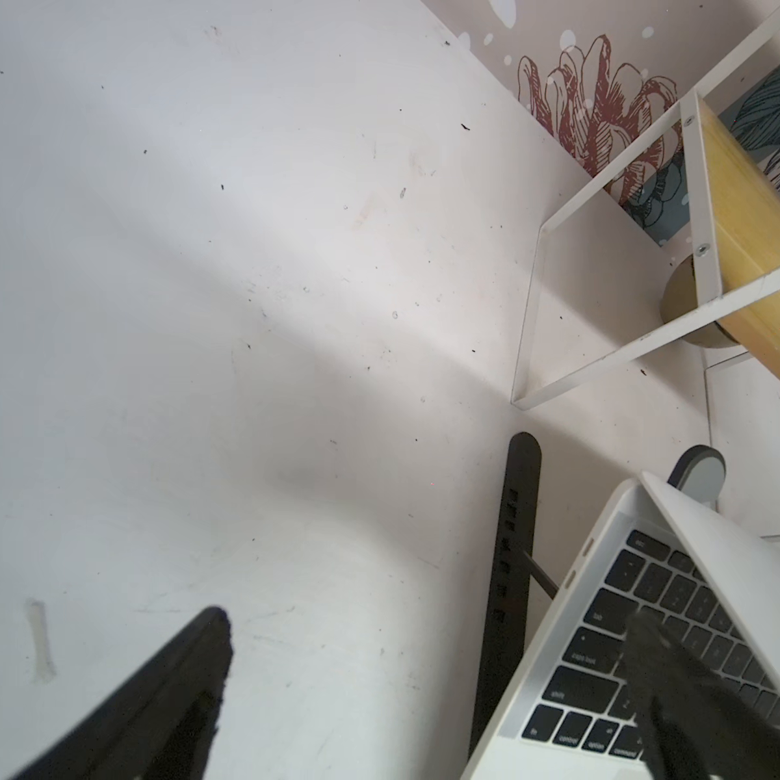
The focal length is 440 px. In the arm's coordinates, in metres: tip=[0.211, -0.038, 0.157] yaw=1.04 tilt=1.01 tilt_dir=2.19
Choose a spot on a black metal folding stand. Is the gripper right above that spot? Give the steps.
Black metal folding stand: pixel (505, 574)
Going straight down, the gripper lands at: (263, 608)
Offset right in the picture ≈ 0.146 m
Offset up in the picture ≈ 0.015 m
Picture right, in the arm's axes = (cos(yaw), sin(yaw)) = (cos(1.04), sin(1.04)) = (0.506, 0.862)
Picture up, in the arm's axes = (-sin(yaw), cos(yaw)) = (-0.862, 0.506)
Move = offset right · picture right + offset up · picture up = 0.146 · (0.506, 0.862) + 0.015 · (-0.862, 0.506) = (0.061, 0.133) m
Goal = tip + move = (0.211, -0.038) + (0.061, 0.133) = (0.272, 0.095) m
Length of the move = √(0.061² + 0.133²) = 0.146 m
Lined up (within 0.02 m)? 0.146 ≥ 0.02, so no
